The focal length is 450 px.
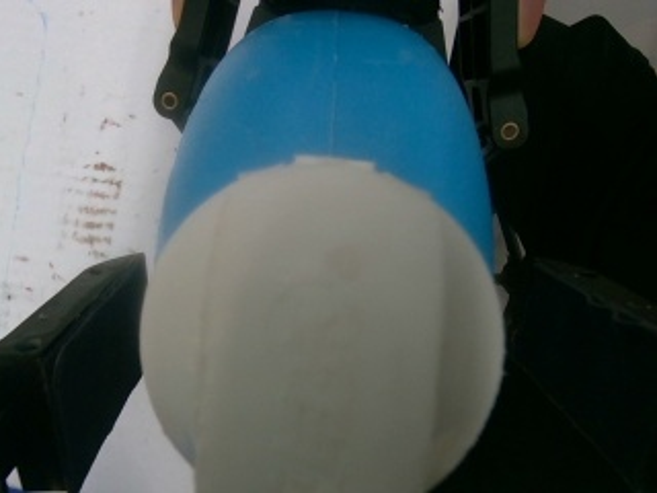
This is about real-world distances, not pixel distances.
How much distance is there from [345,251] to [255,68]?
1.48 inches

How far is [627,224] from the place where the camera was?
1.317 feet

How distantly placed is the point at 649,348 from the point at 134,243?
1.058ft

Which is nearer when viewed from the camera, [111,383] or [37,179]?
[111,383]

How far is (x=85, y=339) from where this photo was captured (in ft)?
0.262

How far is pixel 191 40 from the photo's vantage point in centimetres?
10.7

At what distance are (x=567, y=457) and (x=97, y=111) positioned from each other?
518 millimetres

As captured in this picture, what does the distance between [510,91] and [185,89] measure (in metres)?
0.080

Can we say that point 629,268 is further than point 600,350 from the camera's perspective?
Yes

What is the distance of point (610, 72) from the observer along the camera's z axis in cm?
44.1

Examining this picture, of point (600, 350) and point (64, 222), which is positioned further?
point (64, 222)

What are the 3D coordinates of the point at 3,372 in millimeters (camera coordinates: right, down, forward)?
(-53, 21, 68)

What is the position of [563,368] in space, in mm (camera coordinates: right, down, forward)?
(46, 24, 92)

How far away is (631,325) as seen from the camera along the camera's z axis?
0.078 metres

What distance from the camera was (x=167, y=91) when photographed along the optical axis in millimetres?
114

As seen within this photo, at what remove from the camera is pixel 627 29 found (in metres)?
0.987

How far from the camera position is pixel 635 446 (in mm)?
77

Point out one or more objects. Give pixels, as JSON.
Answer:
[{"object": "cap", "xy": [325, 339]}]
